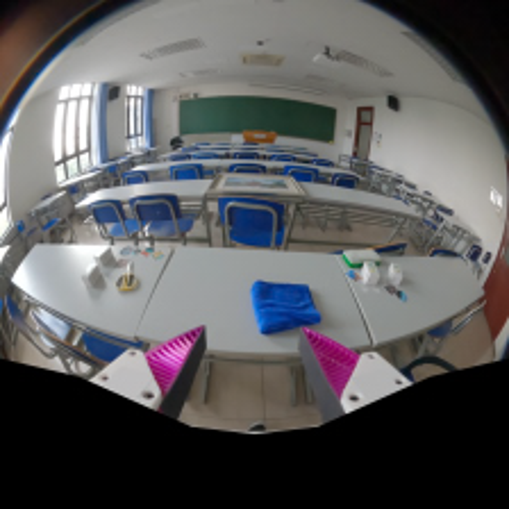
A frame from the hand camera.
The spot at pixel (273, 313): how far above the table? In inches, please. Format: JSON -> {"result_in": 1.5}
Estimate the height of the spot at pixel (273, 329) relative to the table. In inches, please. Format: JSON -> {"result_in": 0.7}
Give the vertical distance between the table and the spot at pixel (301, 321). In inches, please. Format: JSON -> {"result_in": 1.1}
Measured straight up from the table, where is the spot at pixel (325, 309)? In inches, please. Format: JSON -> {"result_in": 0.0}
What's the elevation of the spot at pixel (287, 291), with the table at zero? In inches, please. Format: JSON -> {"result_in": 0.9}
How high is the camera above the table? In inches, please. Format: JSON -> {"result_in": 16.5}
